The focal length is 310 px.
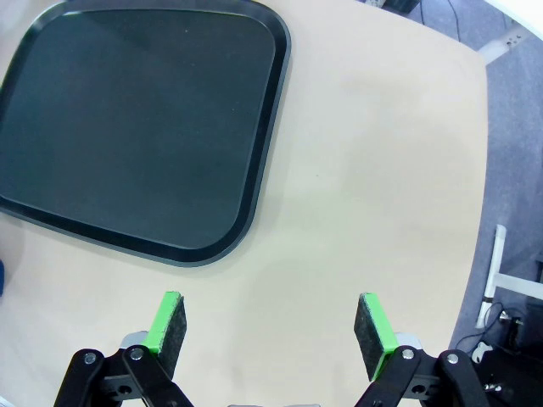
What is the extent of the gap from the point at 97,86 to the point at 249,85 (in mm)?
162

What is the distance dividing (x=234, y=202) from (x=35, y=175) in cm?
22.7

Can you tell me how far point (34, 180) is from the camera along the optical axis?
0.262 meters

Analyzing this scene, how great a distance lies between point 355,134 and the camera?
284mm

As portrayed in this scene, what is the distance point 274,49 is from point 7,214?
355mm

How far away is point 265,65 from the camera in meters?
0.276

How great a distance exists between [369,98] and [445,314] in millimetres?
246

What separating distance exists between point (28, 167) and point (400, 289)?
42.2 cm

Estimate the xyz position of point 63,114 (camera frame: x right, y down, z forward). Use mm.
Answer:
(-225, -104, 265)

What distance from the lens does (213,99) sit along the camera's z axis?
0.894ft

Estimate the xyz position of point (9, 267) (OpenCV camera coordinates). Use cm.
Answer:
(-31.1, 6.8, 26.2)

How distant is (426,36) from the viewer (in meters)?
0.292

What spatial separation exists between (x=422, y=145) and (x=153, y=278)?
11.82 inches

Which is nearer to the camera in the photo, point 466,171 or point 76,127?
point 76,127

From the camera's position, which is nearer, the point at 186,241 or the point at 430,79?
the point at 186,241

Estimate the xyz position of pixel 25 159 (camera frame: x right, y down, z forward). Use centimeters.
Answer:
(-27.7, -5.7, 26.1)

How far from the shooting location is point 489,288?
1.191m

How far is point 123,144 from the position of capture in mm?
267

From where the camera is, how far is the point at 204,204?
270 mm

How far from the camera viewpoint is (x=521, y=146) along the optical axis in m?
1.237
